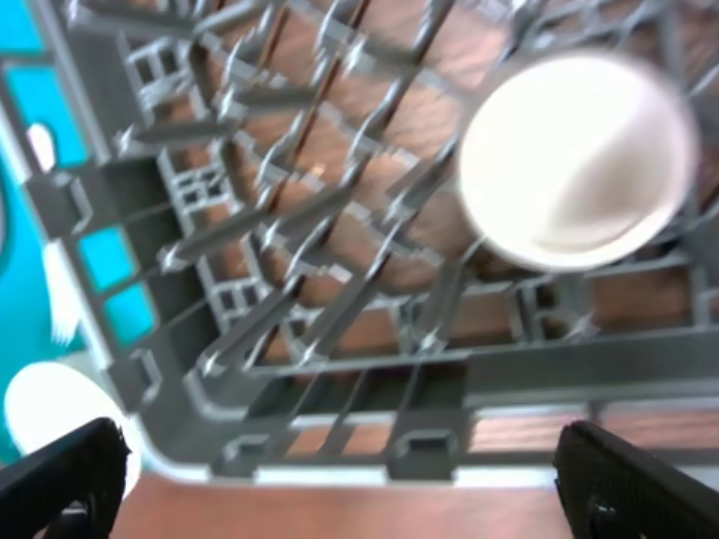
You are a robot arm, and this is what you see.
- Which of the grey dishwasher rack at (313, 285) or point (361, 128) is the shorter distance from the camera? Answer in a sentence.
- The nearer one is point (361, 128).
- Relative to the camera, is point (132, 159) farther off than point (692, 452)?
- Yes
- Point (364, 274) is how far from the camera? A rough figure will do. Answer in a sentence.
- Point (364, 274) sits about 0.27 m away.
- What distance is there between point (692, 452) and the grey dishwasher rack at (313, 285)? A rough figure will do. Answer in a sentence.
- It's about 0.19 m.
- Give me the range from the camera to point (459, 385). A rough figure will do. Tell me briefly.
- Maybe 0.24 m.
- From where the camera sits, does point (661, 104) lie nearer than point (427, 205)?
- Yes
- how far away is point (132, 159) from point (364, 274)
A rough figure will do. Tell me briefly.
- Just about 0.14 m.
